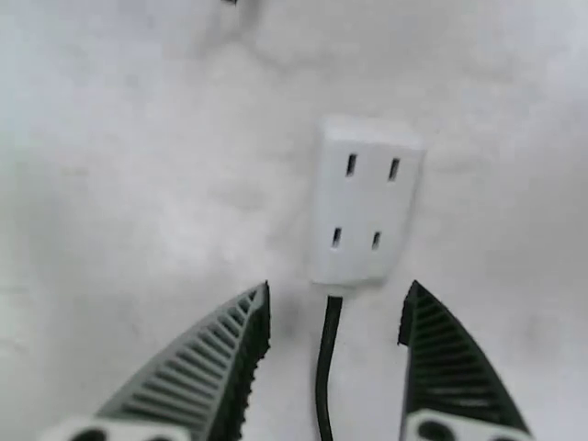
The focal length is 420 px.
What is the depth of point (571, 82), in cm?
11.4
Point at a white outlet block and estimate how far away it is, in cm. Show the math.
Position in the image: (363, 203)
Endpoints: (312, 197), (412, 210)
Span in pixels = √((412 - 312)² + (210 - 197)²) = 101 px
Physical span ≈ 3.1 cm
Depth = focal length · physical span / span in pixels = 420 · 3.1 / 101 = 12.9 cm
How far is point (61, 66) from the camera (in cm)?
10.5
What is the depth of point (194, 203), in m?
0.12
